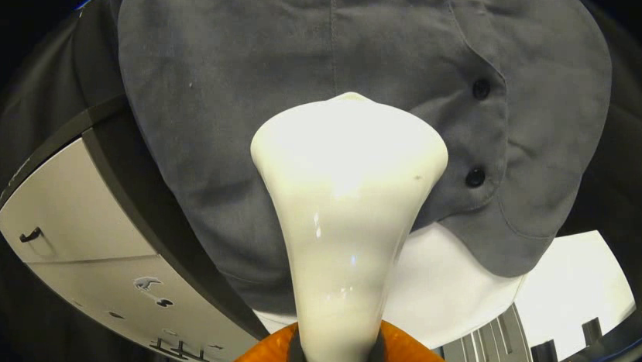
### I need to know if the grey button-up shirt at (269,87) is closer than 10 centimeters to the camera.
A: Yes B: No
B

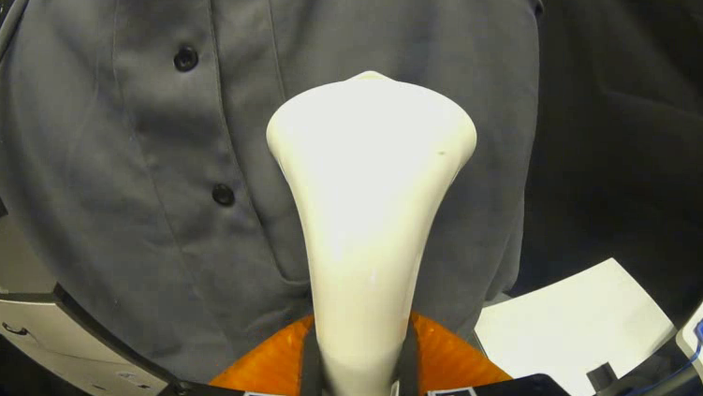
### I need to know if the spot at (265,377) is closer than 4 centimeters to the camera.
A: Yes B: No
B

